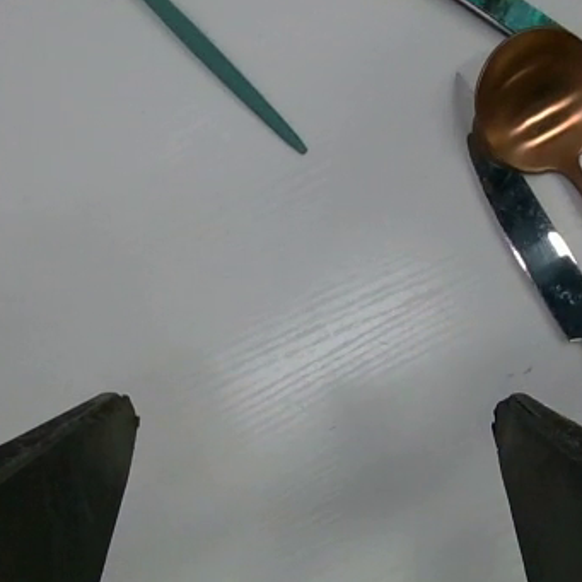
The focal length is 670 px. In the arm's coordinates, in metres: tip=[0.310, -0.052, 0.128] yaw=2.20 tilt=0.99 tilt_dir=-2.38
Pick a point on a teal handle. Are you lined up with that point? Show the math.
Teal handle: pixel (180, 24)
Spot straight below the gripper: (381, 396)
Offset right in the image: about -0.082 m
Offset up in the image: about 0.156 m
Image right, in the arm's axes = (cos(yaw), sin(yaw)) = (cos(2.20), sin(2.20)) = (-0.589, 0.808)
Image up, in the arm's axes = (-sin(yaw), cos(yaw)) = (-0.808, -0.589)
Move = offset right * image right + offset up * image up = -0.082 * (-0.589, 0.808) + 0.156 * (-0.808, -0.589) = (-0.078, -0.158) m
Target = tip + move = (0.310, -0.052) + (-0.078, -0.158) = (0.232, -0.210) m
Length of the move = sqrt((-0.078)^2 + (-0.158)^2) = 0.176 m
Lined up (within 0.02 m)? 0.176 >= 0.02, so no
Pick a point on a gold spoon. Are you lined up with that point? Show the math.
Gold spoon: pixel (540, 106)
Spot straight below the gripper: (381, 396)
Offset right in the image: about 0.062 m
Offset up in the image: about 0.102 m
Image right, in the arm's axes = (cos(yaw), sin(yaw)) = (cos(2.20), sin(2.20)) = (-0.589, 0.808)
Image up, in the arm's axes = (-sin(yaw), cos(yaw)) = (-0.808, -0.589)
Move = offset right * image right + offset up * image up = 0.062 * (-0.589, 0.808) + 0.102 * (-0.808, -0.589) = (-0.119, -0.010) m
Target = tip + move = (0.310, -0.052) + (-0.119, -0.010) = (0.191, -0.062) m
Length of the move = sqrt((-0.119)^2 + (-0.010)^2) = 0.119 m
Lined up (within 0.02 m)? 0.119 >= 0.02, so no
